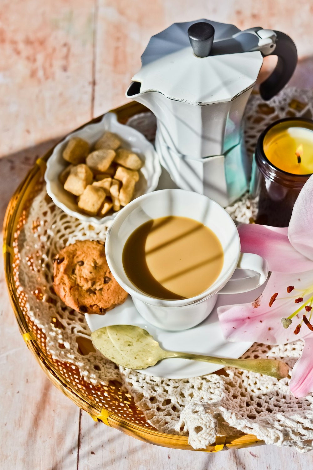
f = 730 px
Q: distance from the white saucer at pixel 182,339 to the brown sugar cube pile at pixel 100,173 in mm? Return JSON.
A: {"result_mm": 147}
Q: How far is the brown sugar cube pile at pixel 100,173 from where the picture was taken in mm? Return JSON.
A: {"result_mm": 565}
Q: How far does the white coffee cup lie from the point of view of this shot in mm? Return JSON.
A: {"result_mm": 502}
Q: distance camera the point at 188,99
I need it in mm. Return JSON.
A: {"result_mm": 472}
Q: Camera-to-metal spoon range in mm? Return JSON.
A: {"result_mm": 498}
Q: Let me know whether the white saucer is farther from the camera than 400 millimeters. Return JSON.
A: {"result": true}
